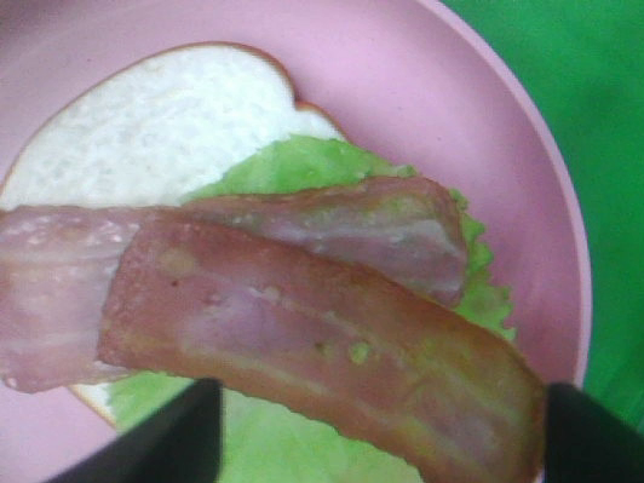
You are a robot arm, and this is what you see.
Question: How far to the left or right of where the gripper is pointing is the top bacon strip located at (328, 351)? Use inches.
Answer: 0.5 to the left

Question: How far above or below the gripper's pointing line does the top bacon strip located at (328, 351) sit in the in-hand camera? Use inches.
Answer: 0.5 up

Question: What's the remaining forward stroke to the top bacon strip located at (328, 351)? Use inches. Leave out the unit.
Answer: 0.3

